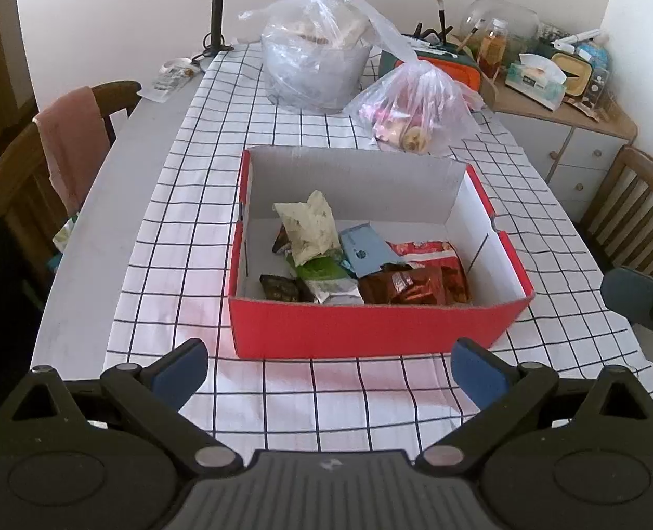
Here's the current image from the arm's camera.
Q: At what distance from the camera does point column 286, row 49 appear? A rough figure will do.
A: I'd estimate 0.62m.
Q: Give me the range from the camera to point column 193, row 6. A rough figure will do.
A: The depth is 0.81m.
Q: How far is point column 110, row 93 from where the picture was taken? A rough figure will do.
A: About 0.69m.
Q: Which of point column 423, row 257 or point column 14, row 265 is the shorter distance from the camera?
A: Point column 423, row 257, it seems.
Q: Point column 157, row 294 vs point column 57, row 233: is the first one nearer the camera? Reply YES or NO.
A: YES
